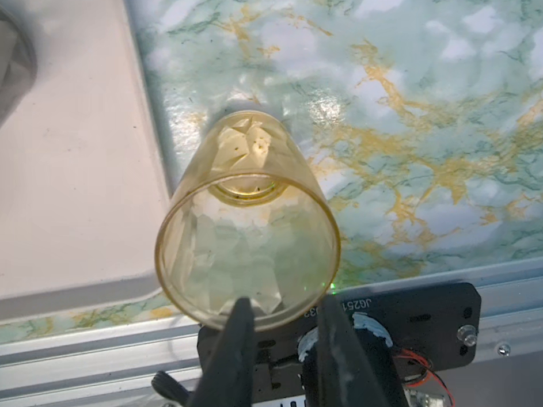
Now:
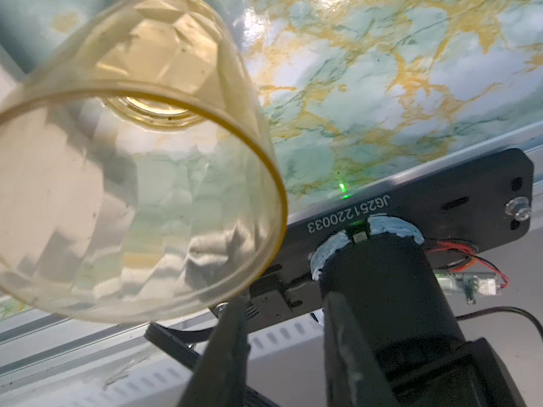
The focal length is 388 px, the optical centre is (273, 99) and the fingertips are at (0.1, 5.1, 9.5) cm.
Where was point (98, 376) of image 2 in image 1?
out of view
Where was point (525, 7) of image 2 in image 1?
[483, 179]
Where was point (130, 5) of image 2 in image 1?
[243, 119]
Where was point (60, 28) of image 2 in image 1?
[190, 120]
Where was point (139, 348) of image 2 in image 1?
[123, 401]
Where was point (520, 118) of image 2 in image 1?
[474, 259]
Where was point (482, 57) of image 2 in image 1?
[451, 207]
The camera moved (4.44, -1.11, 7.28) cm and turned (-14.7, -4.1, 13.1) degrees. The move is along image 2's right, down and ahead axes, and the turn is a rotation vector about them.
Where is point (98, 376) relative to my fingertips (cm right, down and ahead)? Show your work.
In image 1: out of view, so can't triangulate
Depth ≈ 26.3 cm
Right of the camera ≈ -12.0 cm
Down from the camera ≈ 17.6 cm
Offset = (right, down, depth) - fingertips = (-12.0, 17.6, 26.3) - (0.1, 5.1, 9.5) = (-12.1, 12.5, 16.8) cm
If I closed now, would that point be between the fingertips? no
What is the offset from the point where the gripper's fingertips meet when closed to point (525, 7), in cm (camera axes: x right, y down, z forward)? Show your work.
In image 1: (483, 179)
Lens distortion: small, but non-square pixels can throw off triangulation
Depth ≈ 16.5 cm
Right of the camera ≈ 10.6 cm
Down from the camera ≈ -3.6 cm
Offset = (right, down, depth) - fingertips = (10.6, -3.6, 16.5) - (0.1, 5.1, 9.5) = (10.5, -8.7, 7.0) cm
If I closed now, would that point be between the fingertips? no
